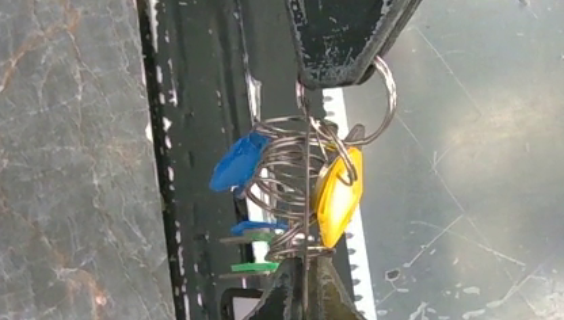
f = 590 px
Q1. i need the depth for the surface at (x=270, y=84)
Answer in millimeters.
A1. 409 millimeters

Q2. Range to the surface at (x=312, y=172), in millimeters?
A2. 152 millimeters

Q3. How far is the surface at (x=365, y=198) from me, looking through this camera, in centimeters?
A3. 41.0 centimeters

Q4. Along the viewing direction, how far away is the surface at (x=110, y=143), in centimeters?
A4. 37.6 centimeters

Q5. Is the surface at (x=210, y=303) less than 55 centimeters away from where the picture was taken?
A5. Yes

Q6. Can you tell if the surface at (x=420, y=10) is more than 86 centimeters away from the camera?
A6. No

